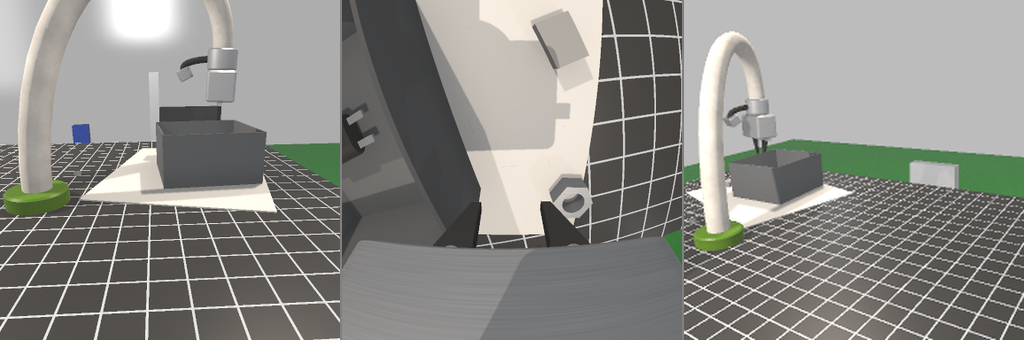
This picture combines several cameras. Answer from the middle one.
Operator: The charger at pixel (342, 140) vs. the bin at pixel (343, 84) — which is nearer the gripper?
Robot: the charger
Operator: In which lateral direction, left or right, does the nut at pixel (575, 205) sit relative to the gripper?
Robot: right
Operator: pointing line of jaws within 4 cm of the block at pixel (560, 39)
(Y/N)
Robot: N
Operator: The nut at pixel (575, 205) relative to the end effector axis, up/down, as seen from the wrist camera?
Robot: down 5.3 cm
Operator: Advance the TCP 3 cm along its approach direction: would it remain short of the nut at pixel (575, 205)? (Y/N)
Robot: Y
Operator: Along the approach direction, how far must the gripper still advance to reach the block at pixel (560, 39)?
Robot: about 6.5 cm
